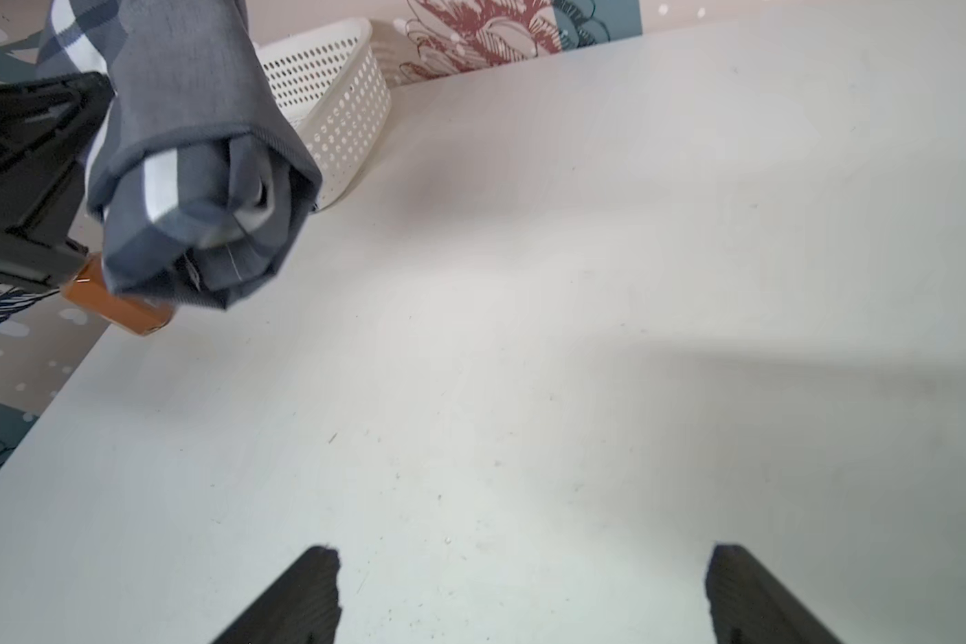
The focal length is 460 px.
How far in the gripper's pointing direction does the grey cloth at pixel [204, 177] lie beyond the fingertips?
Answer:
roughly 13.7 cm
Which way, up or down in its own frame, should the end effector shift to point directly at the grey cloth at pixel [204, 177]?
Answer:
up
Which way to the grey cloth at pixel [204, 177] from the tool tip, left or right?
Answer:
left
